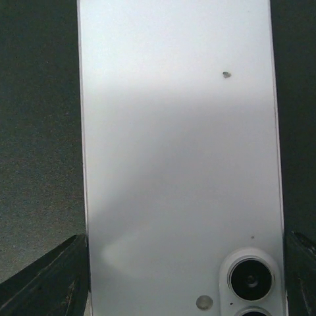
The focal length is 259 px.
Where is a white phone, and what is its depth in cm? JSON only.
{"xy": [178, 131], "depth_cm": 9.4}
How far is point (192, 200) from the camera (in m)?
0.092
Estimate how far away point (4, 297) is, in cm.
5.5
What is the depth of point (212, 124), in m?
0.093
